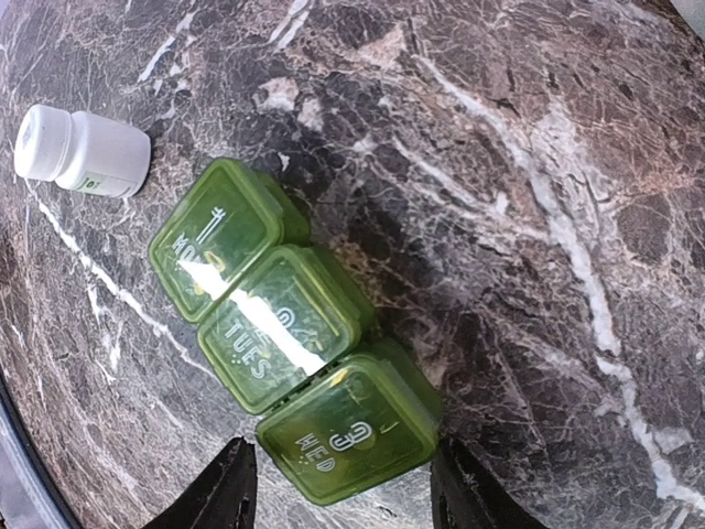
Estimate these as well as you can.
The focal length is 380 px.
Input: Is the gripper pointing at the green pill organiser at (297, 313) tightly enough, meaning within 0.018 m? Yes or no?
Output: No.
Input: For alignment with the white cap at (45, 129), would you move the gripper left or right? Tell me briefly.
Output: Left, no doubt.
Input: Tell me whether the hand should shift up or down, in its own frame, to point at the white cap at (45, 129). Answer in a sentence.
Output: In the tool frame, the vertical direction toward the white cap at (45, 129) is up.
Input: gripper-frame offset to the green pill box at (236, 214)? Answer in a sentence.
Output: You'd move 0.026 m left, 0.061 m up and 0.021 m forward.
